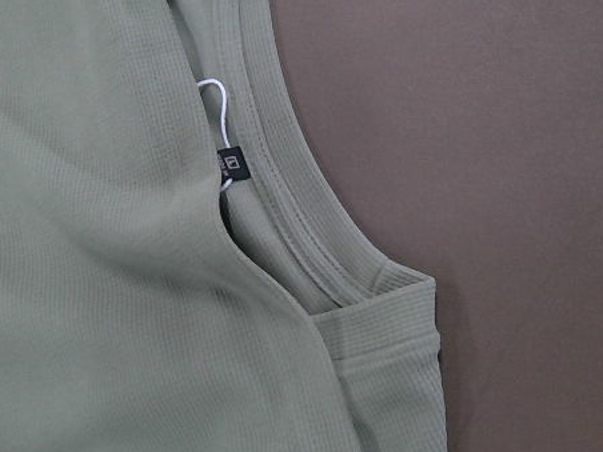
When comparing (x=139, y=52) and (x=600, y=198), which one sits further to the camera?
(x=139, y=52)

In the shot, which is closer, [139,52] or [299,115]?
[299,115]

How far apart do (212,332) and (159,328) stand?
0.92 inches

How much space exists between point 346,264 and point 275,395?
2.23 inches

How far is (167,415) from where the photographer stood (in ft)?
0.809

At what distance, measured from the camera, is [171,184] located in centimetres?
25.7

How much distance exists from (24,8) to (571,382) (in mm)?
289

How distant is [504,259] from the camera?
218mm

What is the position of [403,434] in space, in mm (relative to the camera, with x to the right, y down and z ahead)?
(37, 75, 219)

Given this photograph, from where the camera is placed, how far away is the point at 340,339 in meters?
0.231

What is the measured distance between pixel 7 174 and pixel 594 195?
24.7 cm

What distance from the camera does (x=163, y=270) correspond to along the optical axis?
0.256m

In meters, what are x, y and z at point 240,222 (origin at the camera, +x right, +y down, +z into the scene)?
(-0.025, -0.002, 0.252)

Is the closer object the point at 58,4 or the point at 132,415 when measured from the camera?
the point at 132,415

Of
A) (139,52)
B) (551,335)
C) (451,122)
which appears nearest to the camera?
(551,335)

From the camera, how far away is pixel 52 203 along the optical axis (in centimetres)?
27.7

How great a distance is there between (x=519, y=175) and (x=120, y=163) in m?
0.164

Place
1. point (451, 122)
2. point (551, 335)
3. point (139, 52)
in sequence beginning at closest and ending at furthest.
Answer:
1. point (551, 335)
2. point (451, 122)
3. point (139, 52)

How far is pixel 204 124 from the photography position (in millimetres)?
258

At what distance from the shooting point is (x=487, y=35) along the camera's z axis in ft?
0.759

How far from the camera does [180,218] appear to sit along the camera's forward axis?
0.797 feet

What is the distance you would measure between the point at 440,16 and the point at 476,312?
4.52 inches

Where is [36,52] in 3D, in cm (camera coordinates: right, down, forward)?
(-12.3, -8.1, 29.4)
